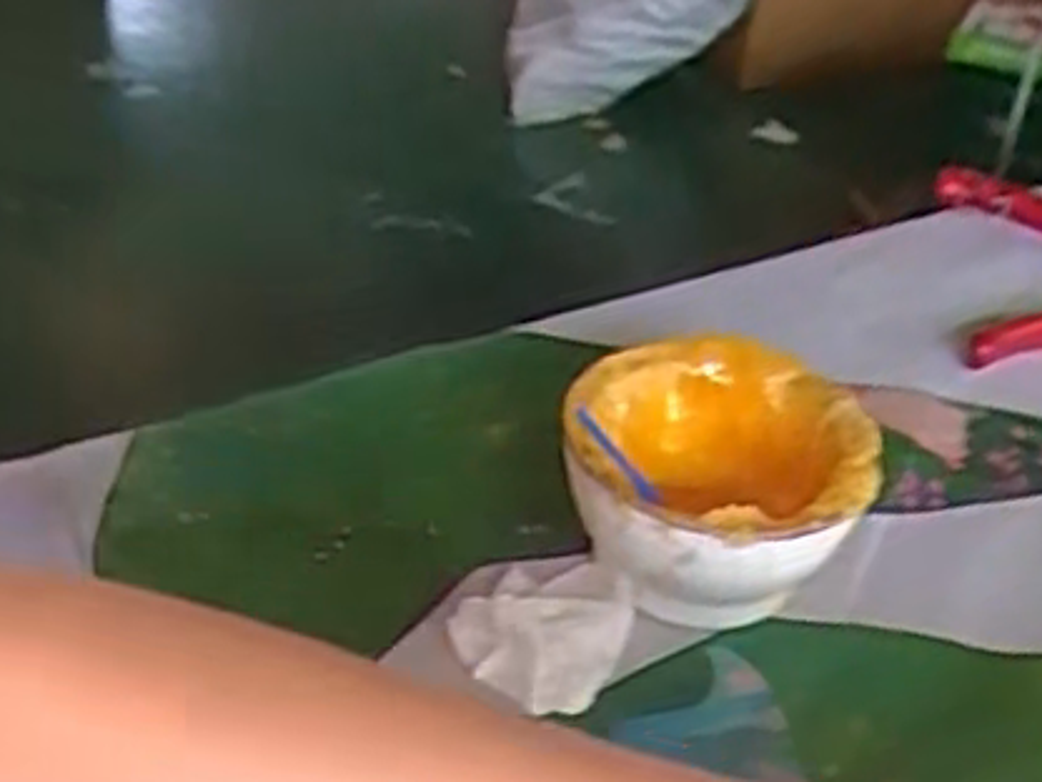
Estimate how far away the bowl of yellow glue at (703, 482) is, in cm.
48.7
